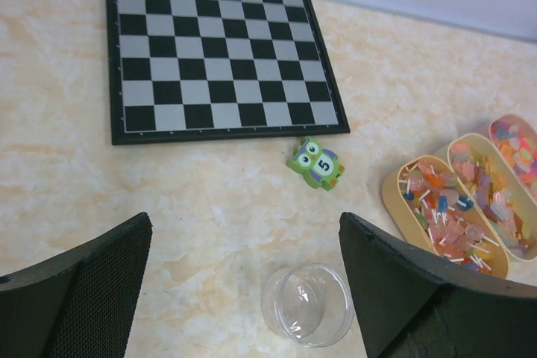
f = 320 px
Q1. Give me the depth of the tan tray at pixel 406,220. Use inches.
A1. ~16.5 inches

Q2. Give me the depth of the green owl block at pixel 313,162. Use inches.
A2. ~16.8 inches

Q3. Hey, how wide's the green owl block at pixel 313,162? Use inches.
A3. ~2.7 inches

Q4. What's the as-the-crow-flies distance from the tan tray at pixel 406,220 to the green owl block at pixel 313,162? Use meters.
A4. ~0.142 meters

